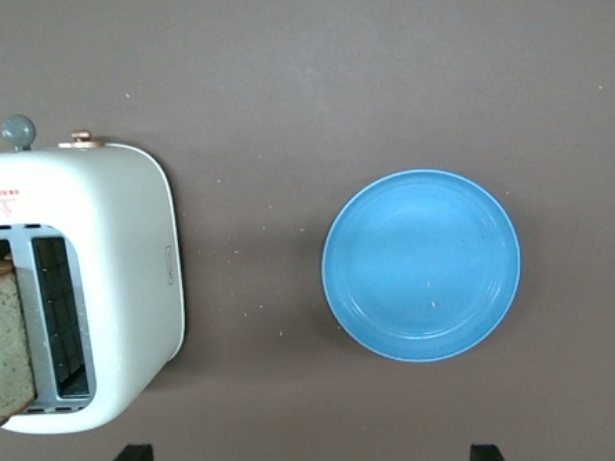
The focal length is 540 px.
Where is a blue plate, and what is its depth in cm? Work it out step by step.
Position in the image: (421, 264)
Edges: (321, 266), (520, 266)
Apparent span = 520 - 321 = 199 px
Real span ≈ 20.0 cm
Depth = focal length · real span / apparent span = 540 · 20.0 / 199 = 54.3 cm
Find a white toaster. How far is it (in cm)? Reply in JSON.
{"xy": [108, 261], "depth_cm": 40.1}
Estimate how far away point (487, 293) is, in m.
0.552
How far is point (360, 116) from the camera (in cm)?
52.8
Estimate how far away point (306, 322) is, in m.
0.573
